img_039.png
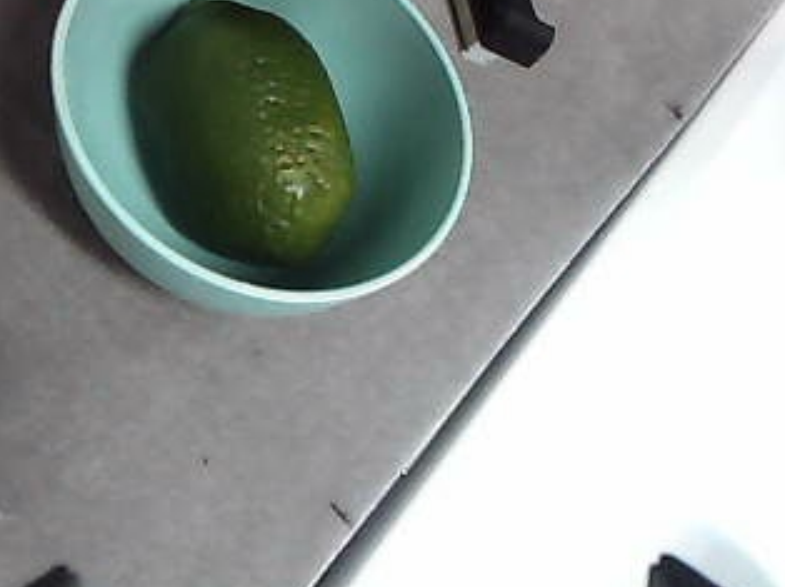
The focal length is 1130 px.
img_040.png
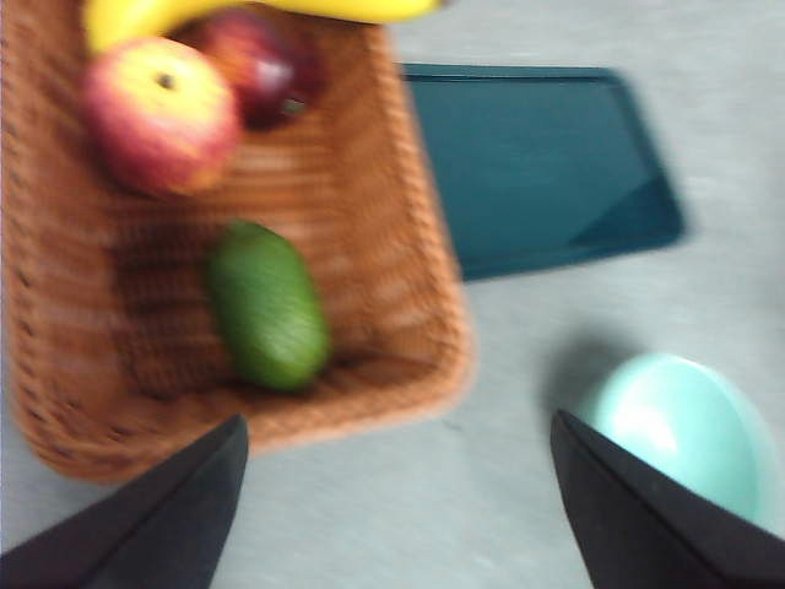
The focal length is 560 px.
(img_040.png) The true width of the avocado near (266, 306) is 4.9 centimetres.
